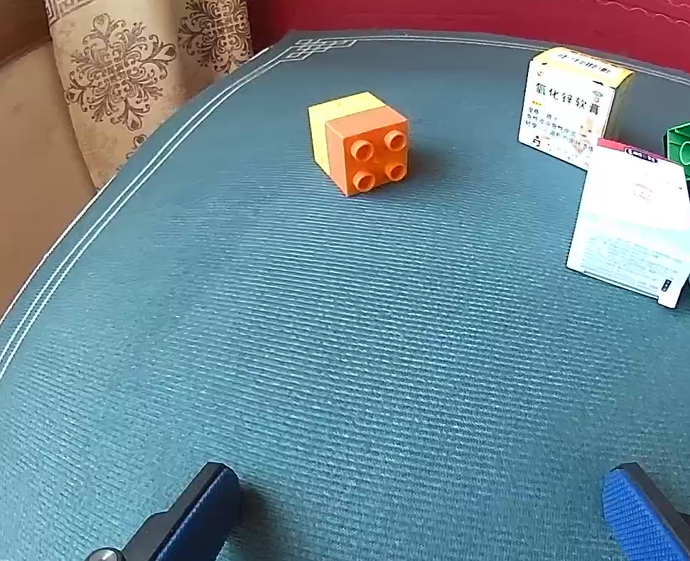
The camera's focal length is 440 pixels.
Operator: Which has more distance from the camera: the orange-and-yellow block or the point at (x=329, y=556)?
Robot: The orange-and-yellow block
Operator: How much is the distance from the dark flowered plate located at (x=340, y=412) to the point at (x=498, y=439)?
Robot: I can't answer that: there isn't a dark flowered plate in the photo.
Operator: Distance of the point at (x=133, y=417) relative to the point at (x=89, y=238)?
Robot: Approximately 5.4 inches
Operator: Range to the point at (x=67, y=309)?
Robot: Approximately 7.1 inches
